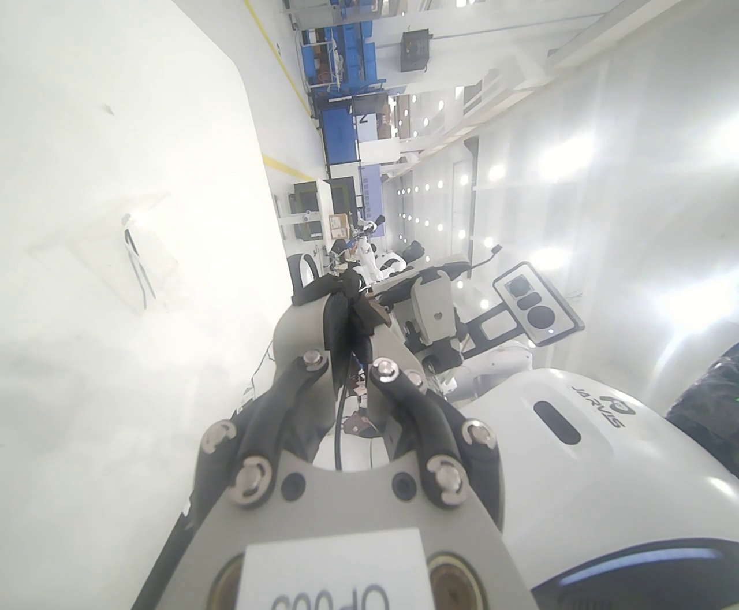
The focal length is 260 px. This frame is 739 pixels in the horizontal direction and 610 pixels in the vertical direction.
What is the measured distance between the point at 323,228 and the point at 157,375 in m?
1.976

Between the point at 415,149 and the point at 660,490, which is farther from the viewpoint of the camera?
the point at 415,149

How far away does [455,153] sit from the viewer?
5734 mm

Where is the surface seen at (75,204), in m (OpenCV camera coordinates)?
(-0.242, -0.085, 0.223)

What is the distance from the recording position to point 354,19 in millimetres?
4070

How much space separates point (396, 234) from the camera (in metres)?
6.662

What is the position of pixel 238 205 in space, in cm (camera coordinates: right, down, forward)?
(-24.0, -19.9, 52.8)

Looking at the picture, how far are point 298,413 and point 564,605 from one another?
44.2cm

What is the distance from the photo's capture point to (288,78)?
3.647 m

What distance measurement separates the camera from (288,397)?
8.2cm

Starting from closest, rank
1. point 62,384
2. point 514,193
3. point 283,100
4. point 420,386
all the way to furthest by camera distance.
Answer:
point 420,386
point 62,384
point 283,100
point 514,193

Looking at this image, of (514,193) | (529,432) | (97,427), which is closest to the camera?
(97,427)

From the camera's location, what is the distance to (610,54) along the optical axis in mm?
3338

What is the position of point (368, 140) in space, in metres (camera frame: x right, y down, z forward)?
(0.286, -3.678, 5.825)

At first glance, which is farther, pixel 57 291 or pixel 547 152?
pixel 547 152

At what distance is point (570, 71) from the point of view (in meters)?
3.746

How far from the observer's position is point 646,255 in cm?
317.3

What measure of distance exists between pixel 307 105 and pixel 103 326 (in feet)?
19.151

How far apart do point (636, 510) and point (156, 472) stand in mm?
496

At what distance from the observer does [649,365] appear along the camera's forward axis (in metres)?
3.209

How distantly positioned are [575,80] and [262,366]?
5.673 meters

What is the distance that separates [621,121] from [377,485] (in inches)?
205.91

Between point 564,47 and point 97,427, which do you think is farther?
point 564,47
